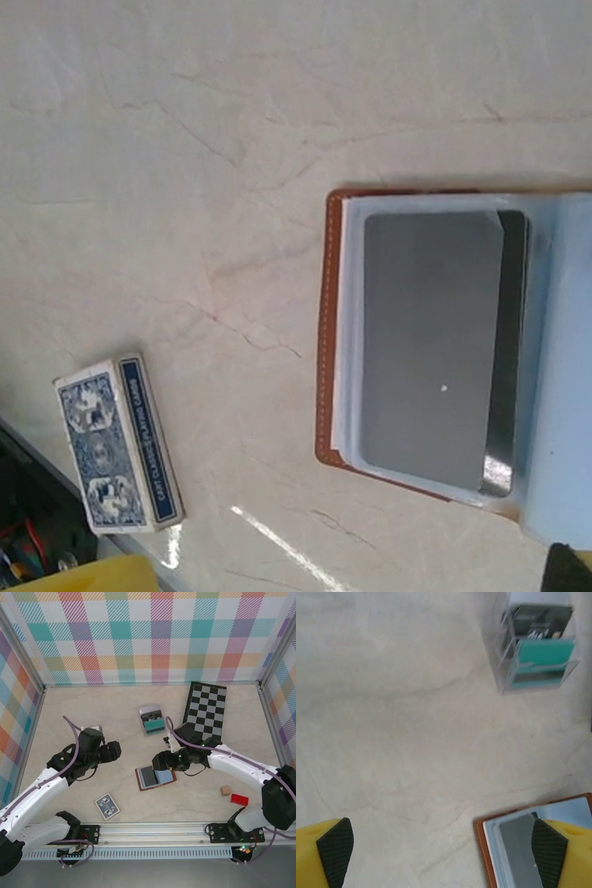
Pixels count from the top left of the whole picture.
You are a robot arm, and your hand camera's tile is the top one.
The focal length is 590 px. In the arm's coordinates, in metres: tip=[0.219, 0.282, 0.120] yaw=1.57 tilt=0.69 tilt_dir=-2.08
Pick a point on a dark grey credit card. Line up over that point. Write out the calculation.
Dark grey credit card: at (434, 353)
Going straight down, the gripper lands at: (541, 444)
Offset right in the picture ≈ -0.036 m
Offset up in the picture ≈ 0.023 m
Picture right, in the arm's axes = (cos(yaw), sin(yaw)) = (cos(1.57), sin(1.57)) = (0.001, 1.000)
Picture up, in the arm's axes = (-sin(yaw), cos(yaw)) = (-1.000, 0.001)
Move = offset right × picture right + offset up × picture up = -0.036 × (0.001, 1.000) + 0.023 × (-1.000, 0.001) = (-0.023, -0.036) m
Target = tip + move = (0.219, 0.282) + (-0.023, -0.036) = (0.196, 0.246) m
Length of the move = √((-0.023)² + (-0.036)²) = 0.043 m
Lined up before the move (within 0.02 m)? 0.043 ≥ 0.02, so no
